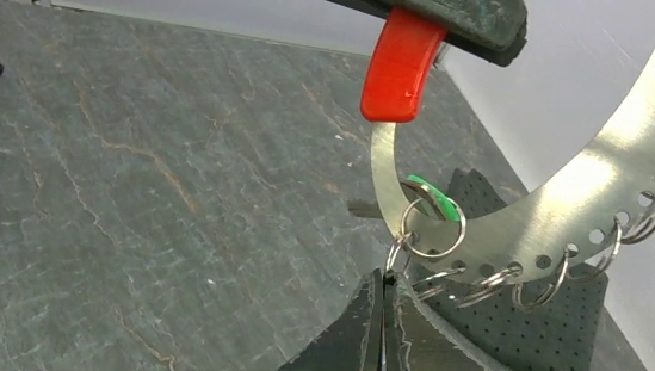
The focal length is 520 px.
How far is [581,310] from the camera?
58.8 cm

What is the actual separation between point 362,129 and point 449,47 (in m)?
0.375

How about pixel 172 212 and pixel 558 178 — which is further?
pixel 172 212

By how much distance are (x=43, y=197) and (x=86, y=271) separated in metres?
0.080

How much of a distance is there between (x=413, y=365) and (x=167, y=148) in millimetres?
512

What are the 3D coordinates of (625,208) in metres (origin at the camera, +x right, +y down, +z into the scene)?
(0.079, 0.006, 0.128)

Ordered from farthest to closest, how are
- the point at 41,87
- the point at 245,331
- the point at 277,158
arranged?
the point at 277,158 > the point at 41,87 > the point at 245,331

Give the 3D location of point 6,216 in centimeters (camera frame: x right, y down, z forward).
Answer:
(-25.3, 2.6, 44.0)

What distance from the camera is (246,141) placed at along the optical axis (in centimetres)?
61.0

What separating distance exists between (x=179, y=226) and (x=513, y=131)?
0.596 metres

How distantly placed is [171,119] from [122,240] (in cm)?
16.7

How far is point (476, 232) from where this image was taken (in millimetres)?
143

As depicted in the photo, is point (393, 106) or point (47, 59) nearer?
point (393, 106)

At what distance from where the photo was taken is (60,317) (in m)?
0.402

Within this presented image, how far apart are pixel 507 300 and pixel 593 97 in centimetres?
36.6

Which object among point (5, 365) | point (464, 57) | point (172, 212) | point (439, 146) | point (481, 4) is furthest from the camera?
point (464, 57)

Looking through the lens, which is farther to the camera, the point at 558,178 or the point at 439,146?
the point at 439,146

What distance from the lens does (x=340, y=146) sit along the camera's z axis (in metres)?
0.678

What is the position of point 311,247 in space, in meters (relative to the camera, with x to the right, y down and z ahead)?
(-0.015, 0.065, 0.544)

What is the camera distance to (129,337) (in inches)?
16.20

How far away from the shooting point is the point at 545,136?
807mm

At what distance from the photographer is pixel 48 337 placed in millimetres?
390

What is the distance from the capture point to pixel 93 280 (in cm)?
43.1
